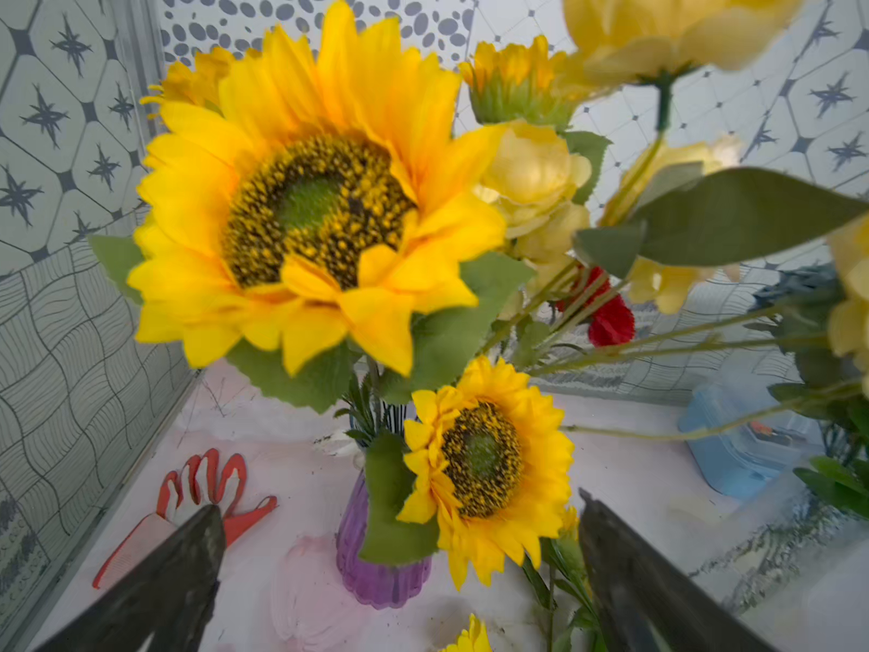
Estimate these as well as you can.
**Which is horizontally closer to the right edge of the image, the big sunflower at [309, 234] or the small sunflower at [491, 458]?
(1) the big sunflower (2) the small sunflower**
(2)

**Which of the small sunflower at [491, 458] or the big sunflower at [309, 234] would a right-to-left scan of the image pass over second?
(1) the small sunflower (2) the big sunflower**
(2)

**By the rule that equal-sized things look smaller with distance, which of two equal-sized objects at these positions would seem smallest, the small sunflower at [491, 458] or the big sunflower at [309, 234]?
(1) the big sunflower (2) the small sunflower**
(2)

